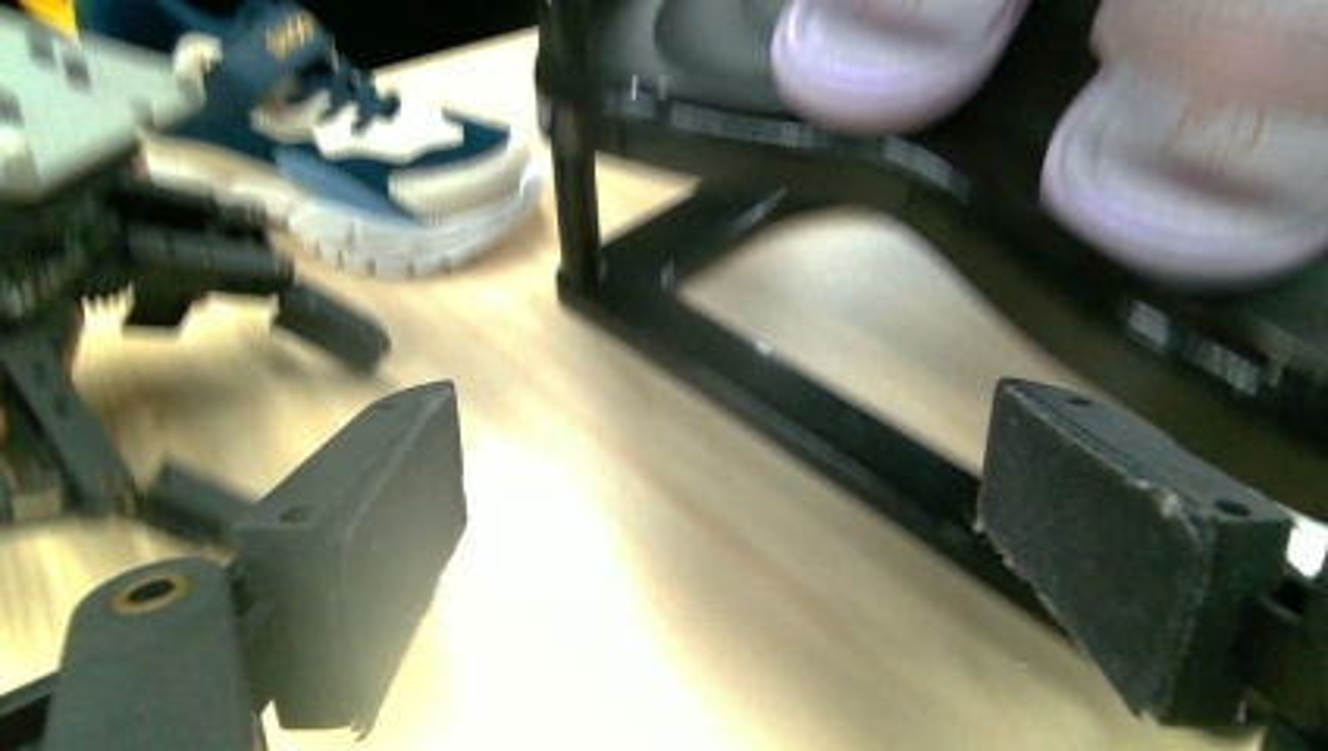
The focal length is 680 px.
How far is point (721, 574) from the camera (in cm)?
20.3
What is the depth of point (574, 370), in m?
0.26
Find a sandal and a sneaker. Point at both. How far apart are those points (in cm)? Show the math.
Sandal: pixel (878, 61), depth ≈ 15.9 cm
Sneaker: pixel (393, 179), depth ≈ 29.1 cm
Difference across the image ≈ 16.6 cm
Depth difference = 29.1 - 15.9 = 13.2 cm
Total distance = √(difference across the image² + depth difference²) = √(16.6² + 13.2²) = 21.2 cm
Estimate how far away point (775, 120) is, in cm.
17.3
